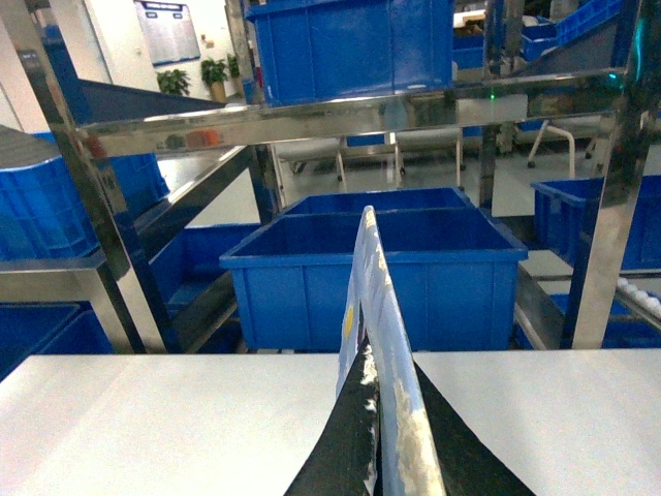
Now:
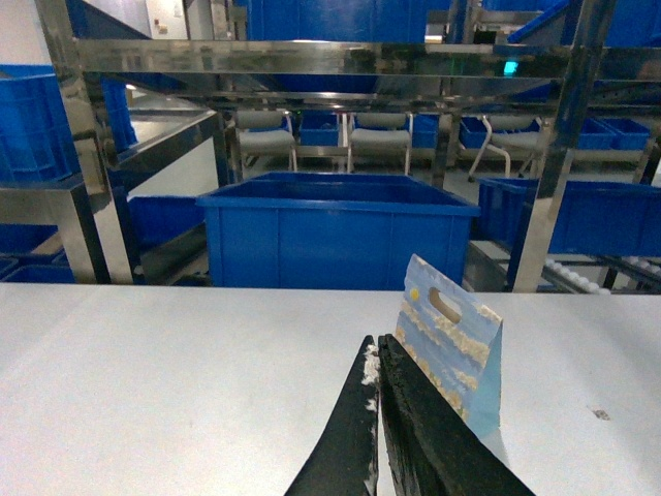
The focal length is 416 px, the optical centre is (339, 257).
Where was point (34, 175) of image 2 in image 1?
[67, 250]
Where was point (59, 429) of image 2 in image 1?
out of view
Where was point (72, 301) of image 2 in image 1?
[108, 376]
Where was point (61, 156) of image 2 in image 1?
[90, 228]
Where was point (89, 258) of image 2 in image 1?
[121, 327]
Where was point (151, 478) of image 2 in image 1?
out of view
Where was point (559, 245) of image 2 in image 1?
[634, 259]
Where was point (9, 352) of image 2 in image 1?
[46, 443]
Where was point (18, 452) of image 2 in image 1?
out of view
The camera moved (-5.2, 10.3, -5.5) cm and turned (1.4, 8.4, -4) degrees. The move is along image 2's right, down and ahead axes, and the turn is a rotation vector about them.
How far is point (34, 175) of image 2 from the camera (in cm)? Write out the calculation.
Match in image 1: (67, 250)
Lens distortion: small
Without the rotation = (67, 250) rotated by (-1.4, -8.4, 4) degrees = (-29, 236)
Disparity in x = -29 − 34 = -63 px
Pixels from centre = -29 − 339 = -368 px
Depth = (focal length × move right − pixels from centre × move ahead) / disparity = (416 × (-5.2) − (-368) × (-5.5)) / (-63) = (-2163.2 − 2024) / (-63) = -4187.2 / (-63) = 66.5 cm
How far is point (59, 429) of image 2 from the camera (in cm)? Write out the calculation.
Match in image 1: out of view, so can't triangulate
Depth ≈ 41.6 cm
